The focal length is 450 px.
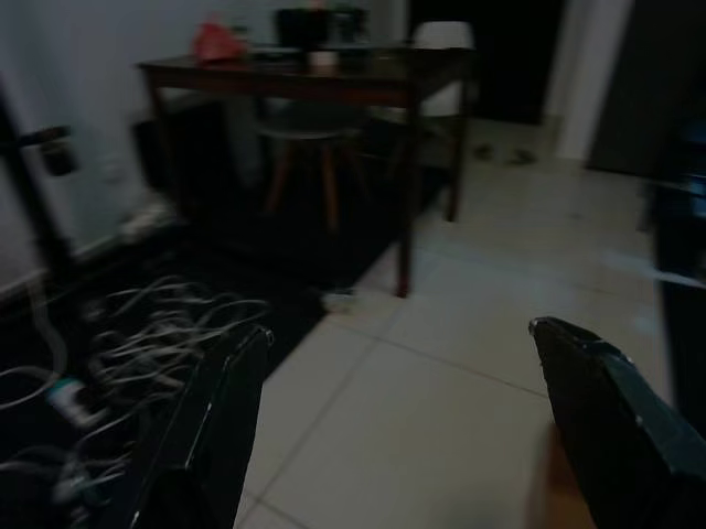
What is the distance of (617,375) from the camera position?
0.255 feet

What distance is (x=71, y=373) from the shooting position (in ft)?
3.65

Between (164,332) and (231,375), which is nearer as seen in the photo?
(231,375)

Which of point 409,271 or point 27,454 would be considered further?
point 409,271

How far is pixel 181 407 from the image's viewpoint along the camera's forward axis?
0.08 m

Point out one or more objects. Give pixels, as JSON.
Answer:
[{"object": "dark dining table", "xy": [299, 72]}, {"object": "chair", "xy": [303, 137]}]

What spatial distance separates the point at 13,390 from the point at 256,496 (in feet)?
2.19

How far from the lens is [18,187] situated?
1.08m

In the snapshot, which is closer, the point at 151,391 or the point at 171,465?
the point at 171,465

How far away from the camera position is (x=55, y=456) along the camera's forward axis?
36.72 inches

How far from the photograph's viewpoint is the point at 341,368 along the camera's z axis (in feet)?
3.76

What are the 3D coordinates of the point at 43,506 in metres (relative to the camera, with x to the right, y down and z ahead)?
(-0.593, 0.452, 0.847)

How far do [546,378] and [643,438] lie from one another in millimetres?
29

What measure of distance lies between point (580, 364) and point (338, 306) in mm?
1231

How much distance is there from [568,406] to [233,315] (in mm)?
1283

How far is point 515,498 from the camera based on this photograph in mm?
864

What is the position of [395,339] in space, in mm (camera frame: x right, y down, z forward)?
(99, 203, 1226)

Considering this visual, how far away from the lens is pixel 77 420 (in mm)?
1001
